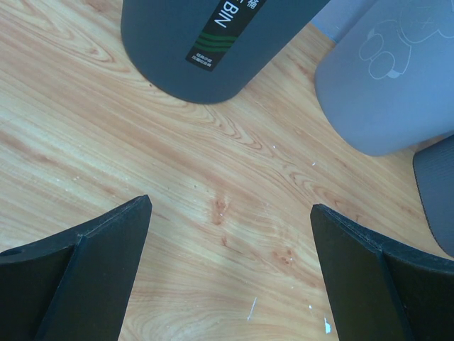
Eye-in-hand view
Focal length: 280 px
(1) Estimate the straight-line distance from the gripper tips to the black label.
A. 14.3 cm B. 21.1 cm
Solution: A
